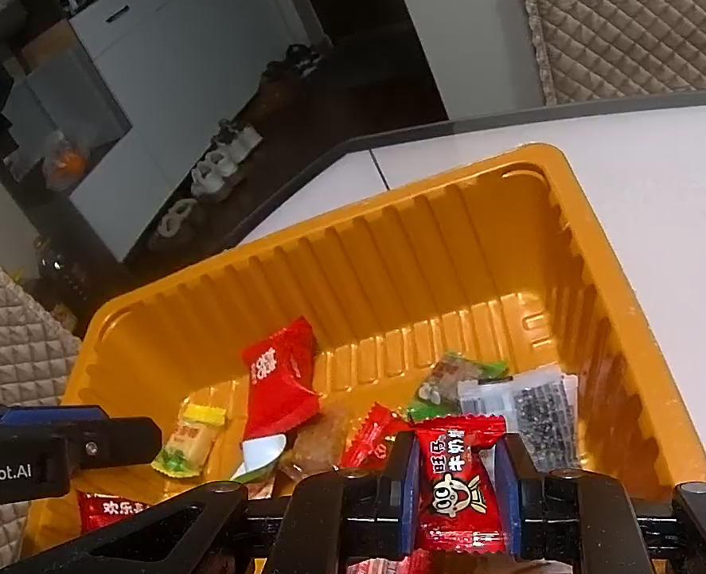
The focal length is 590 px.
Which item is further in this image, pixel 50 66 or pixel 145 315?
pixel 50 66

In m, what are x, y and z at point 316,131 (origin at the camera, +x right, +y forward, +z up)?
(-0.157, 2.331, 0.616)

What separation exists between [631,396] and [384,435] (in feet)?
0.370

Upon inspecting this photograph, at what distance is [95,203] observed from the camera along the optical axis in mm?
1979

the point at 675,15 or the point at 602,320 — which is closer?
the point at 602,320

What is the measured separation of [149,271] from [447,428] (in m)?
2.099

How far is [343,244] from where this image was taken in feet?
0.953

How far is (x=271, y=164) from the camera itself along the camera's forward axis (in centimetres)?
229.4

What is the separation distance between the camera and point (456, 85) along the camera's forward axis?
1.337 m

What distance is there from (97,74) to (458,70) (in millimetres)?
1373

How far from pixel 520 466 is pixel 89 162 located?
219.5cm

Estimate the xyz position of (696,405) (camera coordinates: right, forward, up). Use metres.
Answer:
(0.139, 0.211, -0.049)

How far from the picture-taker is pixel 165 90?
88.15 inches

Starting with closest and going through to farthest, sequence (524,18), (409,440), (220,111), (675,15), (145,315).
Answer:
1. (409,440)
2. (145,315)
3. (675,15)
4. (524,18)
5. (220,111)

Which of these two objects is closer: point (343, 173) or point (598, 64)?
point (343, 173)

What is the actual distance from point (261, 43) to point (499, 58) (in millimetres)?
1794

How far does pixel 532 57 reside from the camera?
119.4 cm

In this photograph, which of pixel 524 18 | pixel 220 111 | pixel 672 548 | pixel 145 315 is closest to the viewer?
pixel 672 548

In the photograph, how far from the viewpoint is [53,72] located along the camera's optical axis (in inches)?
76.14

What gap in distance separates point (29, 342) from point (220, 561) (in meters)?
0.898

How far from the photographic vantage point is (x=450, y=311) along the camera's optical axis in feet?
0.990

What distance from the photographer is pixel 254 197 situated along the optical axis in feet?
7.105

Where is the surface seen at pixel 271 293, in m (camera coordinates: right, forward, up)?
(-0.043, 0.309, -0.003)
